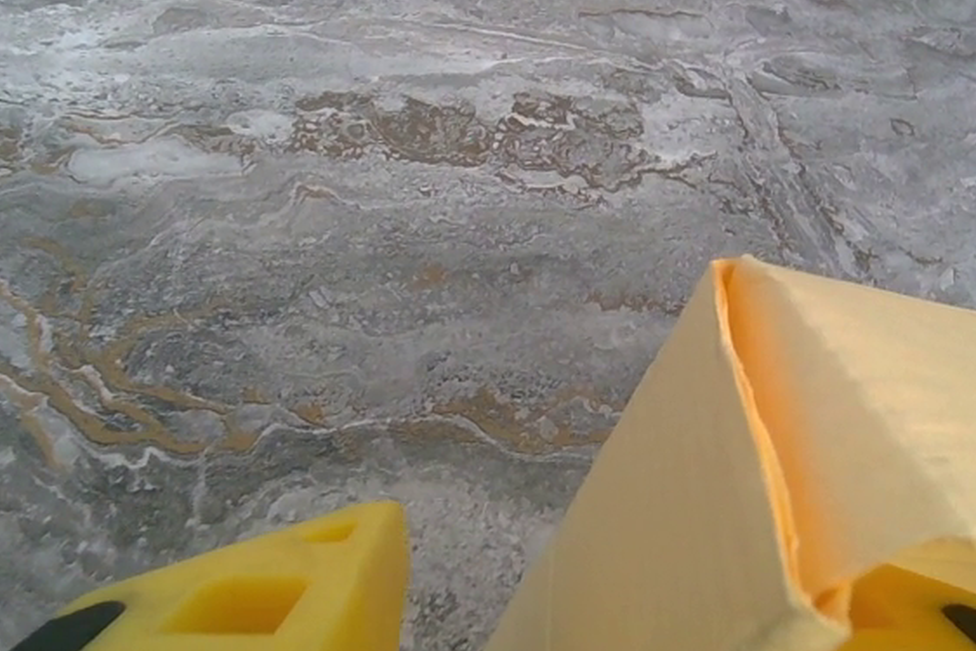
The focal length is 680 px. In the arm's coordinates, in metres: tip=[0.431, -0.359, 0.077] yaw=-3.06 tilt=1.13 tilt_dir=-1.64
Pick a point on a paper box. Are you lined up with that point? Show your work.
Paper box: at (820, 429)
Spot straight below the gripper: (443, 621)
Gap right in the picture ≈ 0.014 m
Gap up in the picture ≈ -0.002 m
Picture right, in the arm's axes = (cos(yaw), sin(yaw)) = (cos(-3.06), sin(-3.06)) = (-0.997, -0.082)
Picture up, in the arm's axes = (-sin(yaw), cos(yaw)) = (0.082, -0.997)
Move = gap right × picture right + gap up × picture up = 0.014 × (-0.997, -0.082) + (-0.002) × (0.082, -0.997) = (-0.014, 0.001) m
New position = tip + move = (0.431, -0.359) + (-0.014, 0.001) = (0.417, -0.358) m
Length of the move = √((-0.014)² + 0.001²) = 0.014 m
Lined up (within 0.02 m)? 0.014 < 0.02, so yes
